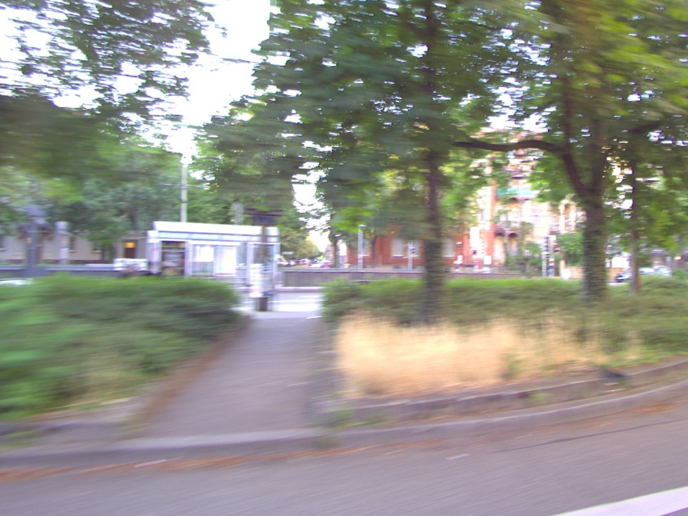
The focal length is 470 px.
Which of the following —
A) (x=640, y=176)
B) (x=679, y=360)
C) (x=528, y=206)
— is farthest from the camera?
(x=528, y=206)

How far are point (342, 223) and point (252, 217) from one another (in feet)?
12.1

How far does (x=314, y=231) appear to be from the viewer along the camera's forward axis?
4422 centimetres

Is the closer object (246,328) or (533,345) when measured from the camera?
(533,345)

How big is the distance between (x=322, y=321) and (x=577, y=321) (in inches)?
178

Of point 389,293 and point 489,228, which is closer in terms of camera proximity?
point 389,293

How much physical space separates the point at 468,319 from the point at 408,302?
5.57 feet

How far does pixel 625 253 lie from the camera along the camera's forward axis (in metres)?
16.0

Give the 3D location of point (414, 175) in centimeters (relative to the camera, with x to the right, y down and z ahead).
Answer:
(146, -164, 958)

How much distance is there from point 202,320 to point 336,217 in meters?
3.34

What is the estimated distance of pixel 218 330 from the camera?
764 cm

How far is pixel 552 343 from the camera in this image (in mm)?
6131

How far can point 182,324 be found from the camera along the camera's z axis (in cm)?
675

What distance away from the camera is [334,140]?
22.0 ft

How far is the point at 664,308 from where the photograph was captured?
30.2 feet

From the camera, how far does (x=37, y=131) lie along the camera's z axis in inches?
292

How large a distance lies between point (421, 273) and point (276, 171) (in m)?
3.17

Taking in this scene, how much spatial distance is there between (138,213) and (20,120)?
35906mm

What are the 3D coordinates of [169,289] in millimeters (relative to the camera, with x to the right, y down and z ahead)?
(-3129, 543, 8464)

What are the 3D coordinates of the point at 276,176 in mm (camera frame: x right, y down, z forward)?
(-784, -912, 5432)

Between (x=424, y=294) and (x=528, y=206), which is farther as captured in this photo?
(x=528, y=206)

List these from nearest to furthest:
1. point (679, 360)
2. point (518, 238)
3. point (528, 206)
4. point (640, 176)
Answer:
point (679, 360), point (640, 176), point (518, 238), point (528, 206)

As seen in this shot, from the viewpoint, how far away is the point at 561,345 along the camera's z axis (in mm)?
6191
